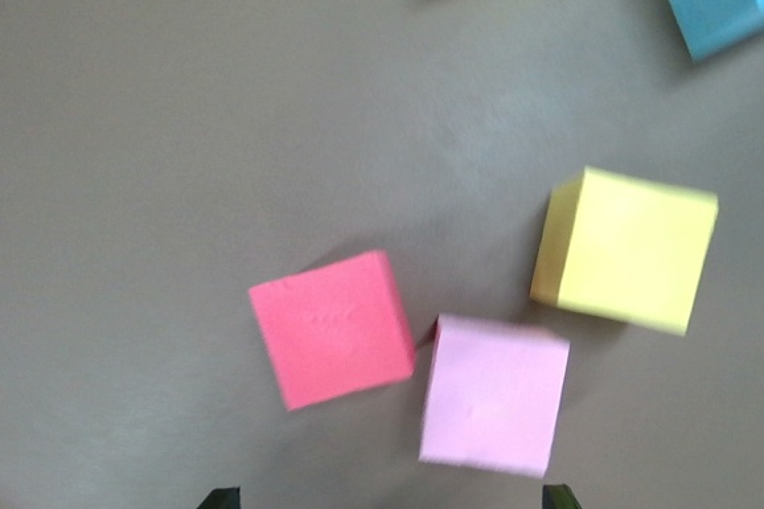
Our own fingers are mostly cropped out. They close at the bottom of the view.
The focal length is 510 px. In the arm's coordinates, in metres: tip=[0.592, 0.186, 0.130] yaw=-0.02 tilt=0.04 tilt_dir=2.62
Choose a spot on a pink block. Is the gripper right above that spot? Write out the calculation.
Pink block: pixel (333, 323)
Spot straight below the gripper: (414, 389)
Offset right in the image ≈ -0.033 m
Offset up in the image ≈ 0.046 m
Image right, in the arm's axes = (cos(yaw), sin(yaw)) = (cos(-0.02), sin(-0.02)) = (1.000, -0.020)
Image up, in the arm's axes = (-sin(yaw), cos(yaw)) = (0.020, 1.000)
Move = offset right × image right + offset up × image up = -0.033 × (1.000, -0.020) + 0.046 × (0.020, 1.000) = (-0.032, 0.047) m
Goal = tip + move = (0.592, 0.186) + (-0.032, 0.047) = (0.560, 0.233) m
Length of the move = √((-0.032)² + 0.047²) = 0.057 m
Lined up (within 0.02 m)? 0.057 ≥ 0.02, so no
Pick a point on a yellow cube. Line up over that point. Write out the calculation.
Yellow cube: pixel (624, 241)
Spot straight below the gripper: (414, 389)
Offset right in the image ≈ 0.099 m
Offset up in the image ≈ 0.082 m
Image right, in the arm's axes = (cos(yaw), sin(yaw)) = (cos(-0.02), sin(-0.02)) = (1.000, -0.020)
Image up, in the arm's axes = (-sin(yaw), cos(yaw)) = (0.020, 1.000)
Move = offset right × image right + offset up × image up = 0.099 × (1.000, -0.020) + 0.082 × (0.020, 1.000) = (0.101, 0.080) m
Goal = tip + move = (0.592, 0.186) + (0.101, 0.080) = (0.693, 0.266) m
Length of the move = √(0.101² + 0.080²) = 0.129 m
Already lined up (within 0.02 m)? 0.129 ≥ 0.02, so no
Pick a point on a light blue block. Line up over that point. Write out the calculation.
Light blue block: pixel (715, 19)
Spot straight below the gripper: (414, 389)
Offset right in the image ≈ 0.150 m
Offset up in the image ≈ 0.189 m
Image right, in the arm's axes = (cos(yaw), sin(yaw)) = (cos(-0.02), sin(-0.02)) = (1.000, -0.020)
Image up, in the arm's axes = (-sin(yaw), cos(yaw)) = (0.020, 1.000)
Move = offset right × image right + offset up × image up = 0.150 × (1.000, -0.020) + 0.189 × (0.020, 1.000) = (0.154, 0.186) m
Goal = tip + move = (0.592, 0.186) + (0.154, 0.186) = (0.746, 0.372) m
Length of the move = √(0.154² + 0.186²) = 0.241 m
Already lined up (within 0.02 m)? 0.241 ≥ 0.02, so no
